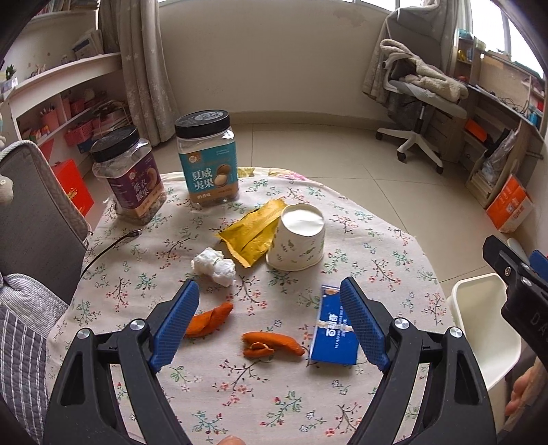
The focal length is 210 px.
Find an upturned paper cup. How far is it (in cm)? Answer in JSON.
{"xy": [298, 238], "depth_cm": 23.6}
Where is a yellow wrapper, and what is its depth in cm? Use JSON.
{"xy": [252, 233], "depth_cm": 30.3}
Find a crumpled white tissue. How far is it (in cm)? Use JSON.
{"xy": [214, 267], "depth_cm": 25.8}
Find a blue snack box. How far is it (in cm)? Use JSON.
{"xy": [334, 337], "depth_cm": 20.4}
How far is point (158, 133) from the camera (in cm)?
114.7
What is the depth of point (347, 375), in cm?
18.5
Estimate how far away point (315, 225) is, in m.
0.243
